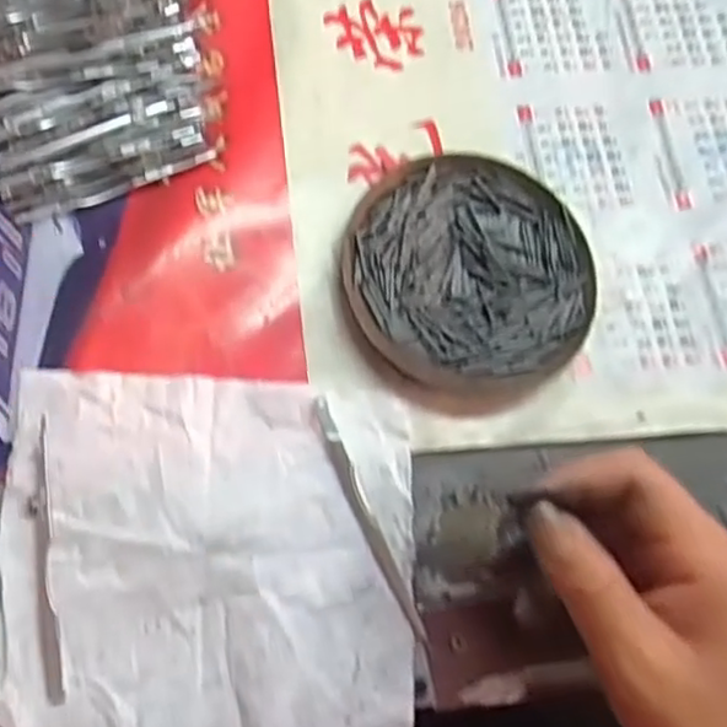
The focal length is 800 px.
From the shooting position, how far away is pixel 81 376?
0.355m

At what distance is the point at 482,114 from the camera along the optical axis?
0.429 m

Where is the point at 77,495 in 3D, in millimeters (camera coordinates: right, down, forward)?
(-124, 57, 340)

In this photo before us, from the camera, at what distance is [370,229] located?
1.270 ft

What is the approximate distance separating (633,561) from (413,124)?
9.08 inches

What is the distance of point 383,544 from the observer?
360mm

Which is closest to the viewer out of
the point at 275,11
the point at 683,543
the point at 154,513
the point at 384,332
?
the point at 683,543

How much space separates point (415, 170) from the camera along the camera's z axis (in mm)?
400

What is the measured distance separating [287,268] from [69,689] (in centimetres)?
20.3

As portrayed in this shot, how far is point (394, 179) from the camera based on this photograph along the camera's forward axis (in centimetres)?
39.7

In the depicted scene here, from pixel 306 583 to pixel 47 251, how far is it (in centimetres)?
19.3

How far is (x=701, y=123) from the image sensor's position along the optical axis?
45.3 cm

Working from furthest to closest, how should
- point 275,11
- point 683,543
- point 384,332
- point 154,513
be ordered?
point 275,11
point 384,332
point 154,513
point 683,543

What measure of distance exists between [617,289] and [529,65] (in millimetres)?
130

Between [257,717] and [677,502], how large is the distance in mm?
174

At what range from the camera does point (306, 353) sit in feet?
1.251

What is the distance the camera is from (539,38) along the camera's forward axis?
1.468ft

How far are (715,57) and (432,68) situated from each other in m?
0.160

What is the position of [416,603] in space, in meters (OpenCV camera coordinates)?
(0.019, 0.097, 0.362)

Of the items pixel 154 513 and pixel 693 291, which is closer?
pixel 154 513

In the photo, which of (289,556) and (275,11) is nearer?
(289,556)

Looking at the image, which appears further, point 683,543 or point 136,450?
point 136,450

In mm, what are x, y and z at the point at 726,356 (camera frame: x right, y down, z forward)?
(168, -7, 422)
